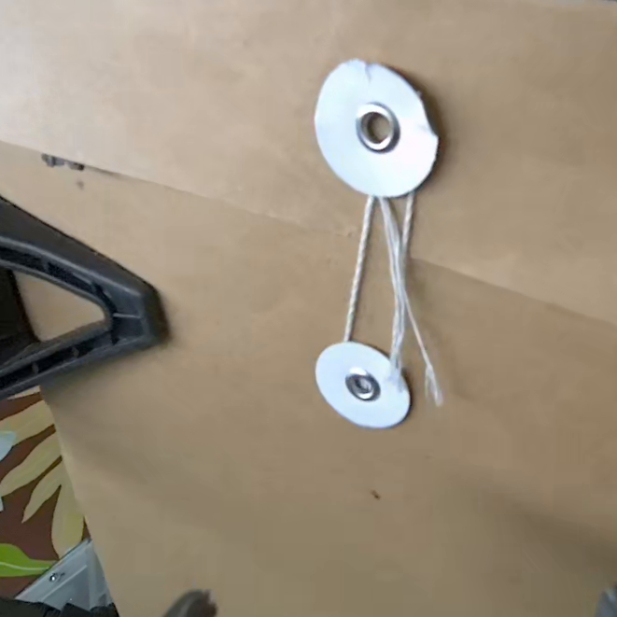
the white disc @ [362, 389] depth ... 5.5 in
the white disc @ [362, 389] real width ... 0.9 in
